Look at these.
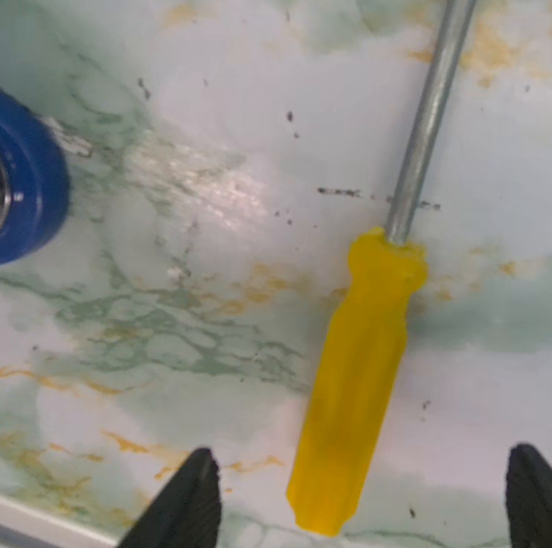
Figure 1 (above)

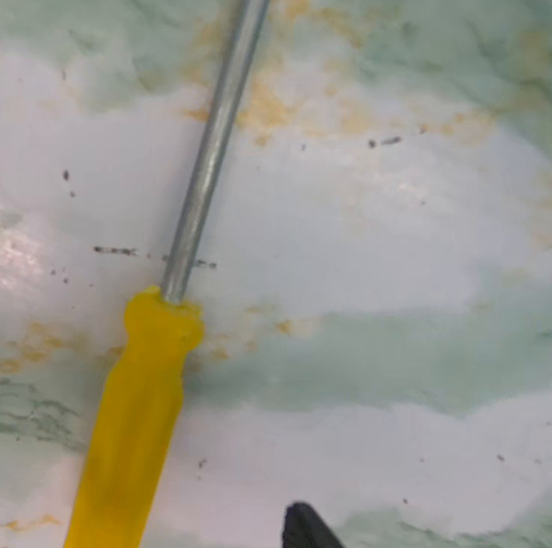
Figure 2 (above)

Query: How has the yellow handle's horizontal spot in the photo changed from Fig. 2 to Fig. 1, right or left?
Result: right
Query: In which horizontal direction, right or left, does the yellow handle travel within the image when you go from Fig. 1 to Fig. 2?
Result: left
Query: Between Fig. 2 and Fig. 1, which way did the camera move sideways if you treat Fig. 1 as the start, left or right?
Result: right
